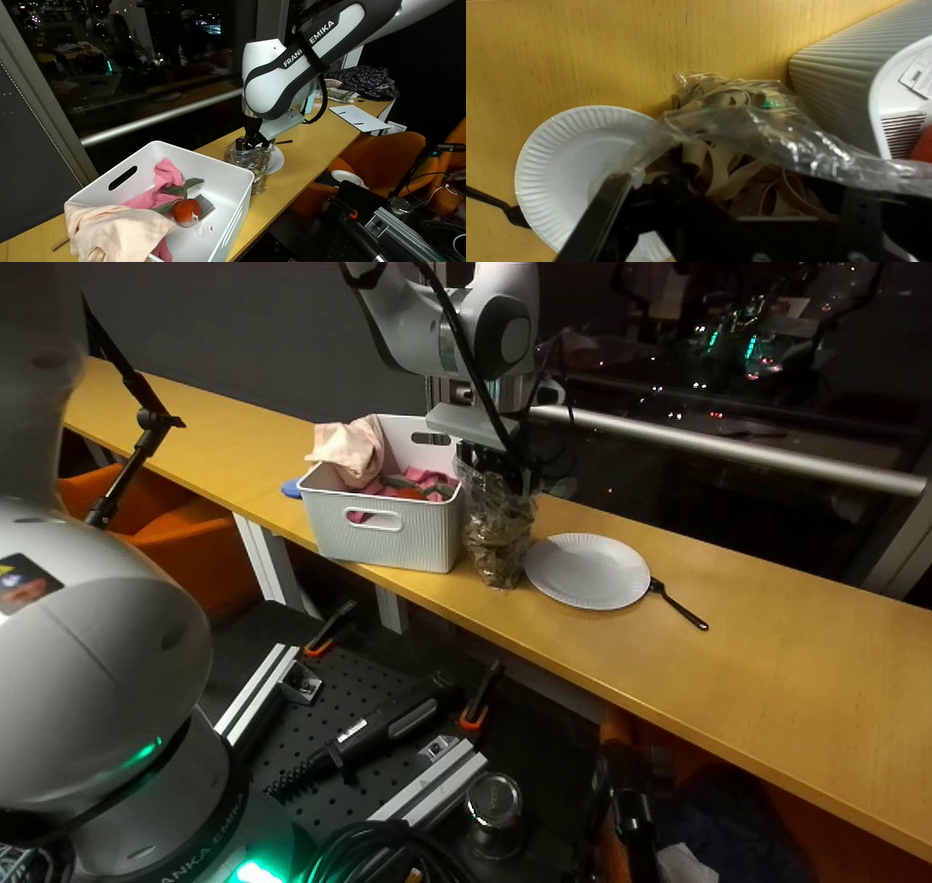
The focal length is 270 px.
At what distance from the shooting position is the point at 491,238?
36.2cm

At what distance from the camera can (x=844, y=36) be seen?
23.5cm

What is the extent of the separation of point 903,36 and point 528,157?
36.4 cm

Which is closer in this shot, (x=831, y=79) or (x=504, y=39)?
(x=831, y=79)

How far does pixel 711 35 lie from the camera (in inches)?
11.13

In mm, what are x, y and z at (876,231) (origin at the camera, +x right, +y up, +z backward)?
(55, -31, -82)

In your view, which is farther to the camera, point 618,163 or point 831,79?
point 618,163

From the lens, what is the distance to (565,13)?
275 mm

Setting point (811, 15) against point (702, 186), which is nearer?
point (702, 186)

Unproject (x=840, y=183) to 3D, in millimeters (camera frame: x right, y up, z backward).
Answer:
(68, -25, -128)

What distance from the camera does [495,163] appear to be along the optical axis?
32.6 cm

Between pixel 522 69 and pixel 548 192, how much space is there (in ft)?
0.50

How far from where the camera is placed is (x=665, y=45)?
285 mm

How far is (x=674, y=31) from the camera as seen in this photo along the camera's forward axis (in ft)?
0.92

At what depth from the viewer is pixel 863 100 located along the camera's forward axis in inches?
5.66

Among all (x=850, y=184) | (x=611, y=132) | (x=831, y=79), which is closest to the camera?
(x=850, y=184)

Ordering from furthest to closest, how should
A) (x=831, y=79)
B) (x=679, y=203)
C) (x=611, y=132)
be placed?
(x=611, y=132) > (x=831, y=79) > (x=679, y=203)

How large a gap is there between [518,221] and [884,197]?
0.41 meters

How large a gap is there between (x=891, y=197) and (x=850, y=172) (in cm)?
1.8

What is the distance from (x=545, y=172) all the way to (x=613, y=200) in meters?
0.27

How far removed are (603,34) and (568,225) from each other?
24.6 centimetres

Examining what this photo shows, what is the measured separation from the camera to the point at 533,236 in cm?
36.1

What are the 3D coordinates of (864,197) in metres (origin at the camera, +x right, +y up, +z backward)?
(0.063, -0.025, -0.102)
